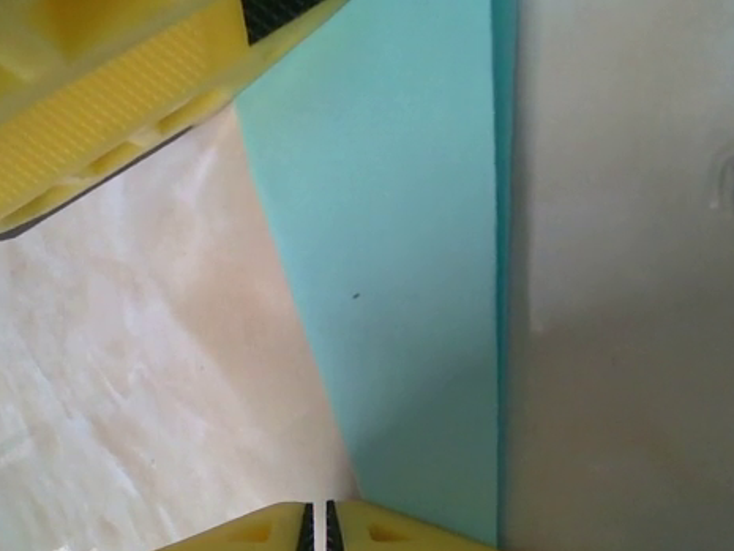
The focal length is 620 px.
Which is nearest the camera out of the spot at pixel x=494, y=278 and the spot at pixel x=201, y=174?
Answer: the spot at pixel x=494, y=278
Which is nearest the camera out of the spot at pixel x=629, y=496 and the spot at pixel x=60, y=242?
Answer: the spot at pixel x=629, y=496
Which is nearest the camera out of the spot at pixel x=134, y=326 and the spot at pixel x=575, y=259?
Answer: the spot at pixel x=575, y=259
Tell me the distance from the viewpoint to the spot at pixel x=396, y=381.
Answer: about 0.083 m
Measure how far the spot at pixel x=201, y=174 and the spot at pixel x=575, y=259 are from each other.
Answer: about 0.064 m
